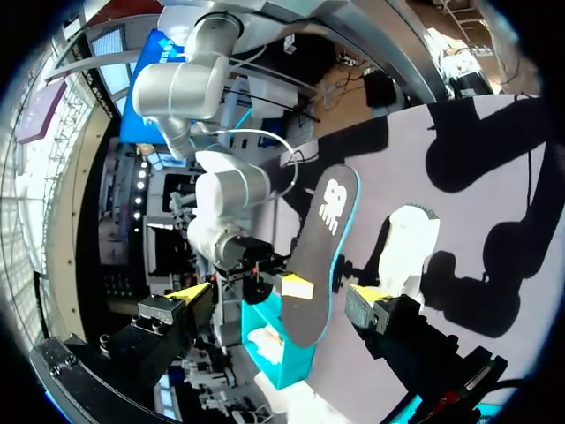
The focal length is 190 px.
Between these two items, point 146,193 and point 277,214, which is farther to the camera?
point 146,193

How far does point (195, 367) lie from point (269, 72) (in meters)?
6.01

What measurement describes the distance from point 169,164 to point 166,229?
1755 millimetres

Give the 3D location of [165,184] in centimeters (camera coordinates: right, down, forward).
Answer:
(-304.4, -84.7, 421.4)

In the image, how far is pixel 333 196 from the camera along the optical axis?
0.21 m

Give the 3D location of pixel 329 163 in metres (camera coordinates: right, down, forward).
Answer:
(0.154, -0.166, 0.562)

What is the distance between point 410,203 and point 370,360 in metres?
0.42

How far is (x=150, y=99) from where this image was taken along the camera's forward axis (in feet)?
0.73

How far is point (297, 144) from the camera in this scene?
6.751 feet

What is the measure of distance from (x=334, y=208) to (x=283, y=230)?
0.58 metres

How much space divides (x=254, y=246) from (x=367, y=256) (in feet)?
0.97

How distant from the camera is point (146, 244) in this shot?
4.00 metres

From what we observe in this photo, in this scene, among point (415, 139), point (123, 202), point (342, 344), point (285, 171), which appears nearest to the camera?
point (415, 139)

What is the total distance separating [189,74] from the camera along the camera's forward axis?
225 mm

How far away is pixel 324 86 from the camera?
5.373ft

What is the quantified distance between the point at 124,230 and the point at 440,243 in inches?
227.66

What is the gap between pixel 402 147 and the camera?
346mm

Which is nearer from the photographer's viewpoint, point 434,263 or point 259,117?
point 434,263

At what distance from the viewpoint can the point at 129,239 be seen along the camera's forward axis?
12.610 ft

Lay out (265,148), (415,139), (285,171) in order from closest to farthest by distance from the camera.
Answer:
1. (415,139)
2. (285,171)
3. (265,148)

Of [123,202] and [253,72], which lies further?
[123,202]

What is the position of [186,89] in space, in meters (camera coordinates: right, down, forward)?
(-0.164, -0.220, 0.239)

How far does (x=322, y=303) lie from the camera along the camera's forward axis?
0.20m
